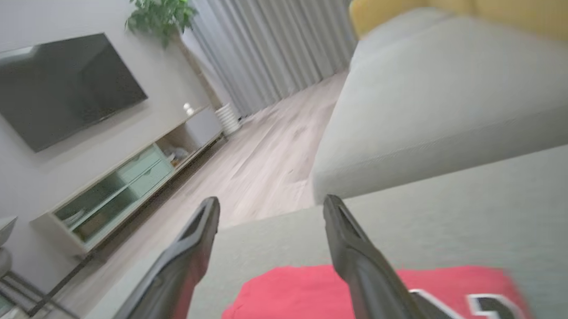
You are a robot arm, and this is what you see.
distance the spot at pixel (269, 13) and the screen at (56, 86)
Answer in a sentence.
The distance of the spot at pixel (269, 13) from the screen at (56, 86) is about 8.3 feet.
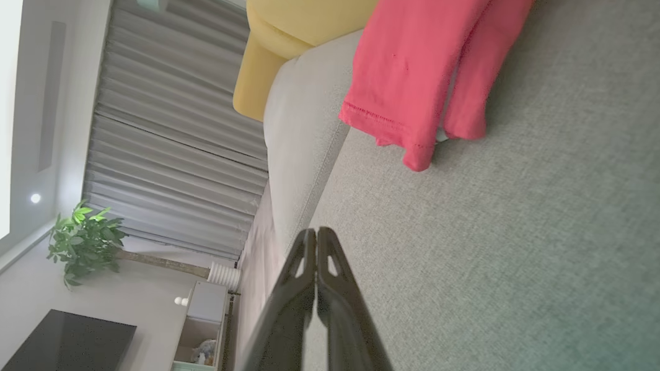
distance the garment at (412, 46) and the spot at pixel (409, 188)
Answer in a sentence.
The distance of the garment at (412, 46) from the spot at pixel (409, 188) is about 0.3 feet.
